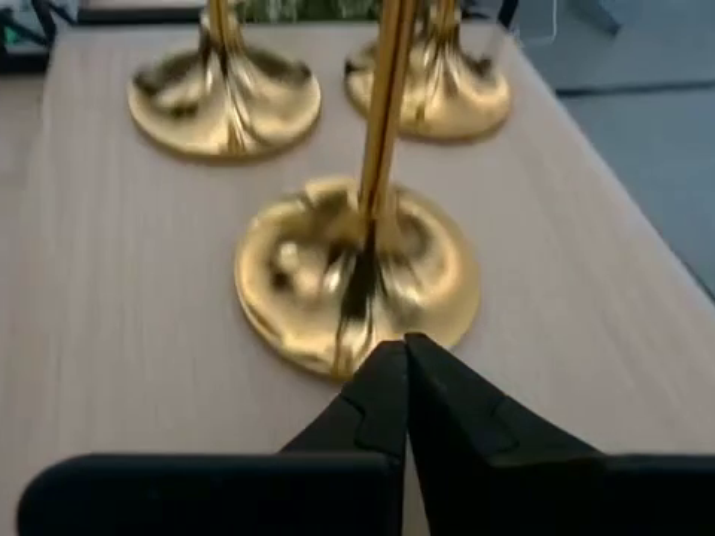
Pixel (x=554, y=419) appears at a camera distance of 0.114 m.
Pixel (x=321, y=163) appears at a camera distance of 0.160 m.
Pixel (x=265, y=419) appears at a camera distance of 0.108 m.
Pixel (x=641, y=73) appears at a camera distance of 2.221 m.
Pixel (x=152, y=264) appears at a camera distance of 0.131 m.
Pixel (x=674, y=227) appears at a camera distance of 1.611 m.
